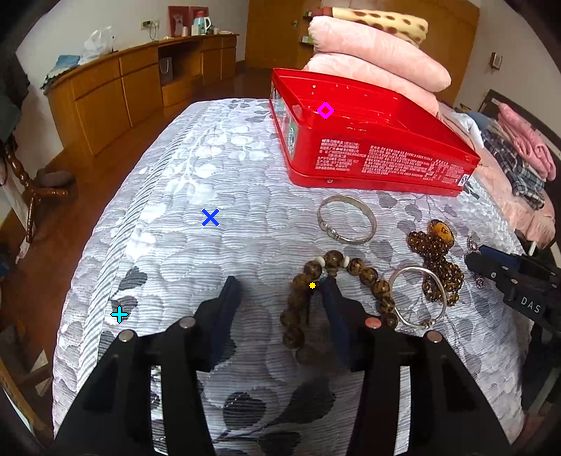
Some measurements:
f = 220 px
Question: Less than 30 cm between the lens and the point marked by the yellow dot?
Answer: Yep.

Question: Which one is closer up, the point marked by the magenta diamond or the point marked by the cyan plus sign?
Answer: The point marked by the cyan plus sign.

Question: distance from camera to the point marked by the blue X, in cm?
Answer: About 15.4 cm.

